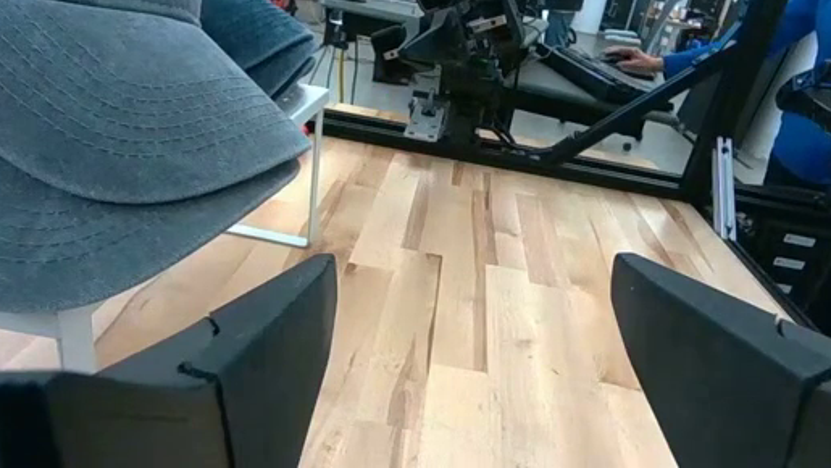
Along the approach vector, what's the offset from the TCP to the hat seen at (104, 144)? Still 8 centimetres.
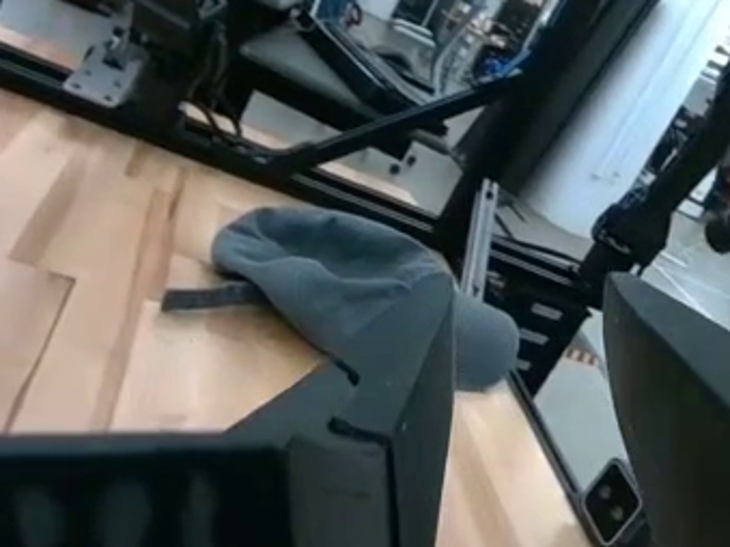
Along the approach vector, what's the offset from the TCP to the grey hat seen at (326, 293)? Still 31 centimetres.
